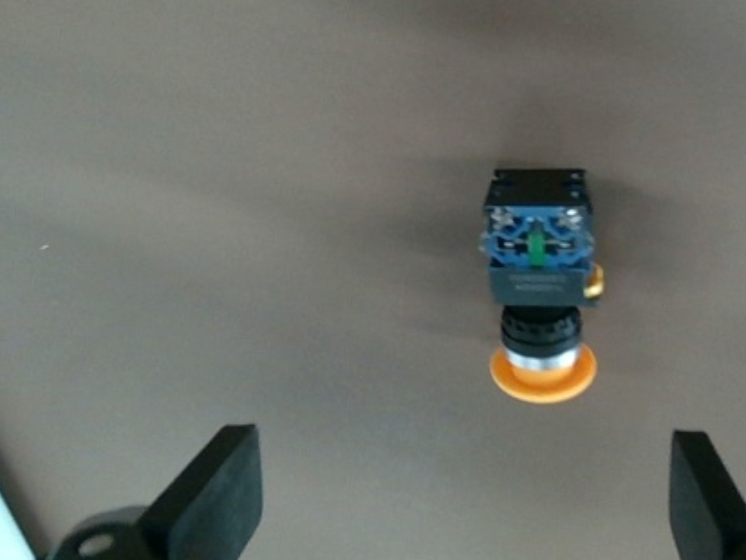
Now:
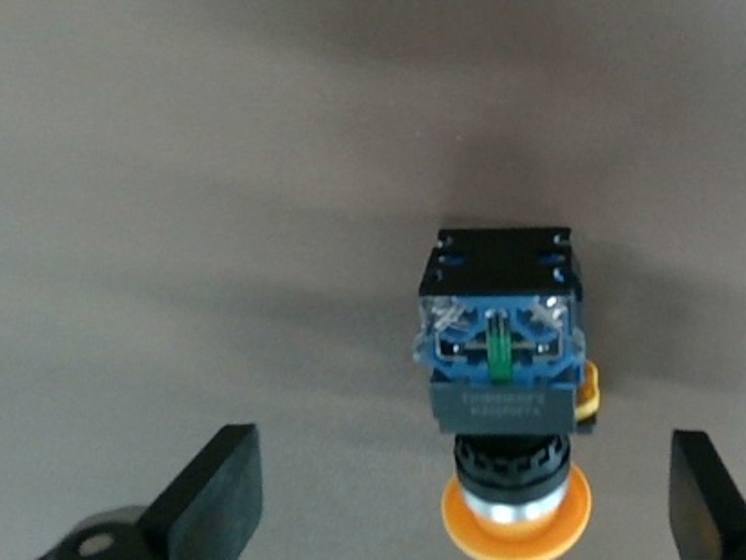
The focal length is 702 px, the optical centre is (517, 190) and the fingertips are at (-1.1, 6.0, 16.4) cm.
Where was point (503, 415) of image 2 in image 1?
[537, 291]
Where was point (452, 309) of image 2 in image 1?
[506, 215]
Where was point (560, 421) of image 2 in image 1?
[575, 296]
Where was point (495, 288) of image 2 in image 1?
[534, 201]
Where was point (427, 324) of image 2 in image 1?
[488, 225]
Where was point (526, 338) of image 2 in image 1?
[554, 237]
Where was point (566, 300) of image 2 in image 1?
[580, 210]
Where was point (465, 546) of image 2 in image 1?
[506, 388]
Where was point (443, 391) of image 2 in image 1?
[497, 273]
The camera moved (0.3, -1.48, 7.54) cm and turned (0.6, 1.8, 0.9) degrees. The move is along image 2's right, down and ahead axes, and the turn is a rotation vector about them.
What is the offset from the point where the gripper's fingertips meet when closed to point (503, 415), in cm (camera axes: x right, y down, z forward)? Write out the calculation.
Match in image 1: (537, 291)
Lens distortion: small
Without the rotation = (537, 291) rotated by (-0.6, -1.8, -0.9) degrees = (517, 298)
Disparity in y = 298 − 415 = -117 px
Pixels from centre = 298 − 190 = 108 px
Depth = (focal length × move down − pixels from centre × move ahead) / disparity = (702 × (-1.48) − 108 × 7.54) / (-117) = (-1038.96 − 814.32) / (-117) = -1853.28 / (-117) = 15.8 cm
Right of the camera = (x − centre x) × depth / focal length = (503 − 517) × 15.8 / 702 = -0.3 cm
Down from the camera = (y − centre y) × depth / focal length = (415 − 190) × 15.8 / 702 = 5.1 cm
Offset = (right, down, depth) − fingertips = (-0.3, 5.1, 15.8) − (-1.1, 6.0, 16.4) = (0.8, -0.9, -0.6) cm
Between the fingers? yes
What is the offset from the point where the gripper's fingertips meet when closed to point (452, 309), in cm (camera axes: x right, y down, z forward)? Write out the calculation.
Match in image 1: (506, 215)
Lens distortion: small
Without the rotation = (506, 215) rotated by (-0.6, -1.8, -0.9) degrees = (484, 223)
Disparity in y = 223 − 309 = -86 px
Pixels from centre = 223 − 190 = 33 px
Depth = (focal length × move down − pixels from centre × move ahead) / disparity = (702 × (-1.48) − 33 × 7.54) / (-86) = (-1038.96 − 248.82) / (-86) = -1287.78 / (-86) = 15.0 cm
Right of the camera = (x − centre x) × depth / focal length = (452 − 517) × 15.0 / 702 = -1.4 cm
Down from the camera = (y − centre y) × depth / focal length = (309 − 190) × 15.0 / 702 = 2.5 cm
Offset = (right, down, depth) − fingertips = (-1.4, 2.5, 15.0) − (-1.1, 6.0, 16.4) = (-0.3, -3.5, -1.4) cm
Between the fingers? no
